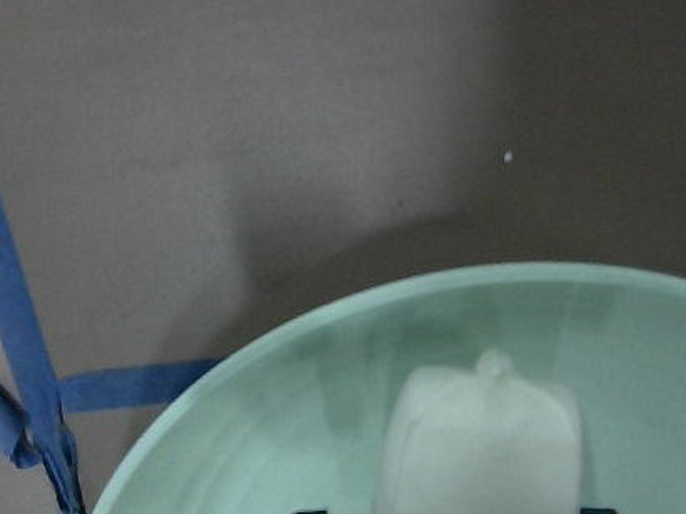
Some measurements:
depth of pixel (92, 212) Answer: 0.168 m
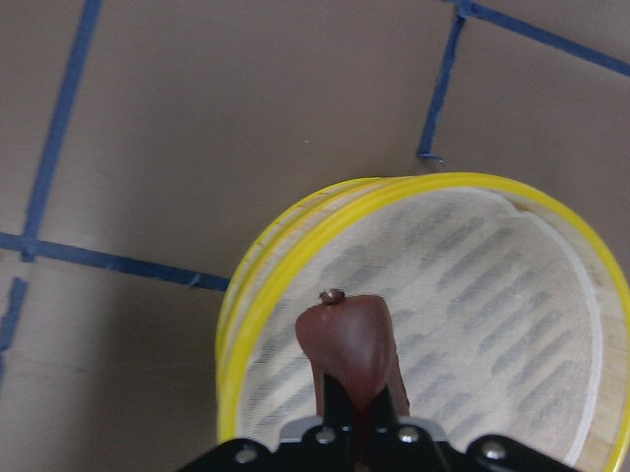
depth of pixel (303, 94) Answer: 0.322 m
